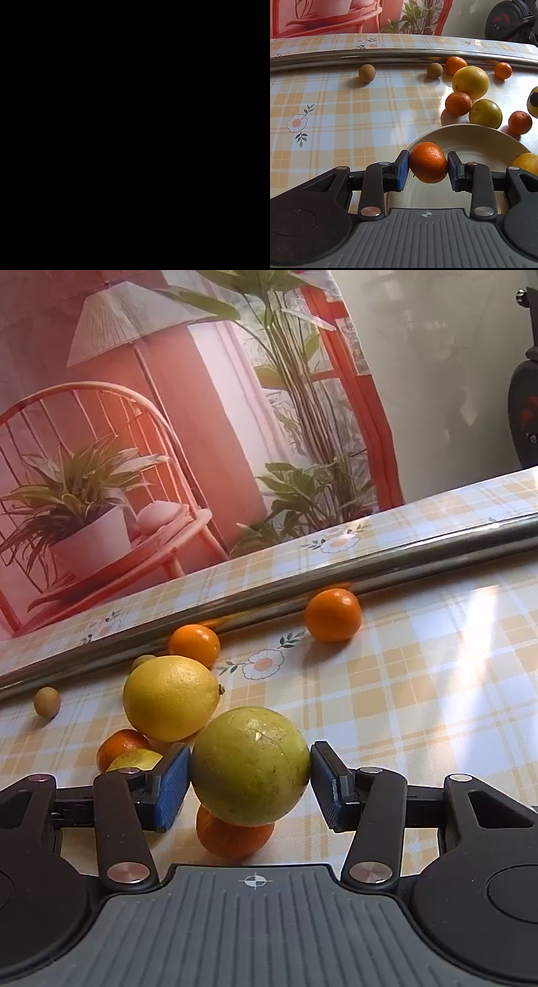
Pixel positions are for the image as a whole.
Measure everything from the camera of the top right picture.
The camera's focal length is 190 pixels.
**Estimate how far the cream plate @ (x=472, y=138) lies from the big lemon @ (x=471, y=82) in the physical scene. (Unit: cm) Digits only.**
8.7

**What is the depth value of the mandarin @ (x=458, y=104) in cm? Digits only.**
26.5

**Which of the checked counter @ (x=328, y=120) and the exercise bike @ (x=521, y=17) is the camera farther from?**
exercise bike

**What's the depth of the big lemon @ (x=471, y=82) in this frame in cm? Digits only.**
27.8

**Confirm or deny: the mandarin @ (x=458, y=104) is wider than 2 centimeters.**
Yes

**Do you know how wide the orange @ (x=428, y=162) is in cm? Digits only.**
2.8

**Find the distance between the cream plate @ (x=472, y=138) and the camera. (Unit: cm) Digits only.**
23.7

